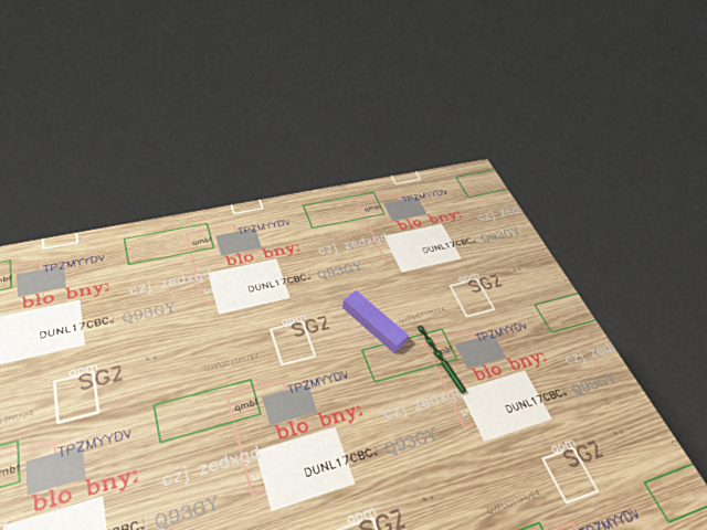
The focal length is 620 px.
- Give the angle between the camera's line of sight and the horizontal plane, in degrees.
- ~52°
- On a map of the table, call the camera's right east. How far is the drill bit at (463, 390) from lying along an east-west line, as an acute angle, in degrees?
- ~61°
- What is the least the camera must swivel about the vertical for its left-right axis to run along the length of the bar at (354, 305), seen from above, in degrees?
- ~44°
